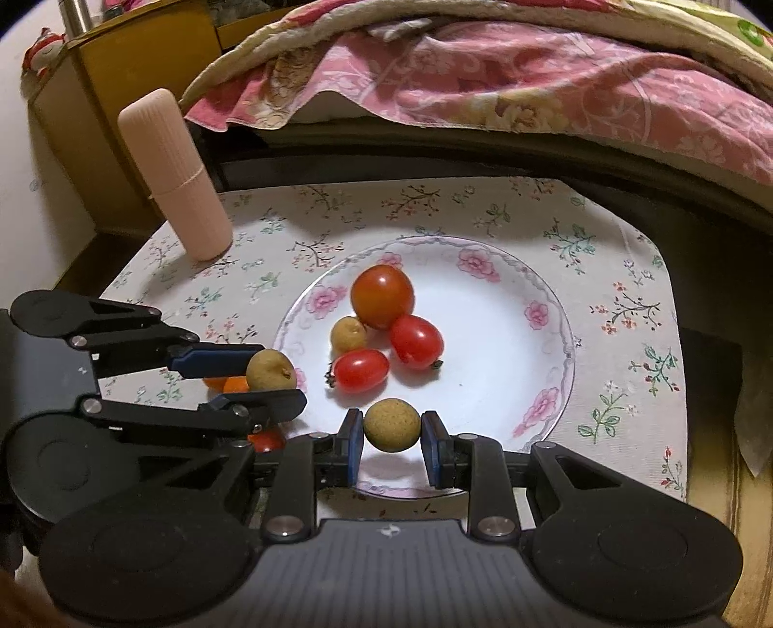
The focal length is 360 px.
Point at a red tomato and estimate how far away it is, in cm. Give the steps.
Position in the image: (382, 296)
Edge pixels: (356, 314), (408, 277)
Size in pixels = sqrt((408 - 356)**2 + (314 - 277)**2) = 64 px
True size ~ 4.1 cm
Depth = focal length * true size / size in pixels = 360 * 4.1 / 64 = 23.1 cm
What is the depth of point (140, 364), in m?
0.141
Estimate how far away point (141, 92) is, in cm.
47.1
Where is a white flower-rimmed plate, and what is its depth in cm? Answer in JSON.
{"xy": [488, 271], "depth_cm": 24.2}
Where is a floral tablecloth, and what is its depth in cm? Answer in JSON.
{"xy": [604, 242], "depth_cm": 25.8}
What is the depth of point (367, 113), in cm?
29.8
